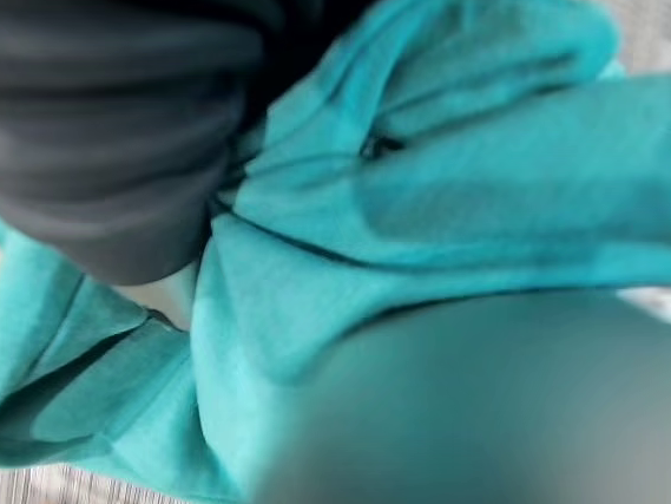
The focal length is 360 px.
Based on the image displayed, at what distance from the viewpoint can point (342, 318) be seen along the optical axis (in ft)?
0.23

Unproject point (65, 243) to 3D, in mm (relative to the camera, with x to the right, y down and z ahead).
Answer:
(-56, -2, 72)

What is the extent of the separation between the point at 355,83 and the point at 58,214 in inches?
2.49

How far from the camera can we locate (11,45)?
44 mm

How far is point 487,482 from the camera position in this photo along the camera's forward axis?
52 mm

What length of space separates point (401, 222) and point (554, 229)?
1.16 inches

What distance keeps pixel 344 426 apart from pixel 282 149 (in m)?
0.06

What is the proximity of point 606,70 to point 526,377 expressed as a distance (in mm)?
64

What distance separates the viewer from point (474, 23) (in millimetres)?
73

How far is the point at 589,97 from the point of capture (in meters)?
0.07

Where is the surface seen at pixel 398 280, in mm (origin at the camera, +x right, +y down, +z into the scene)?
(12, 6, 69)

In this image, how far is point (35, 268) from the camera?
8.2cm

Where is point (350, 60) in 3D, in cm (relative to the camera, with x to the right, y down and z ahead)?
(0.3, -3.6, 7.0)

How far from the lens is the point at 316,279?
0.07m

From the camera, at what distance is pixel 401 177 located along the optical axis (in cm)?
7.2

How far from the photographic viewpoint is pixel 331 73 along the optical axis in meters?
0.07

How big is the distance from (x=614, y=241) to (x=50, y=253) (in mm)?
122

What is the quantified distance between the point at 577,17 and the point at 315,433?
91 mm
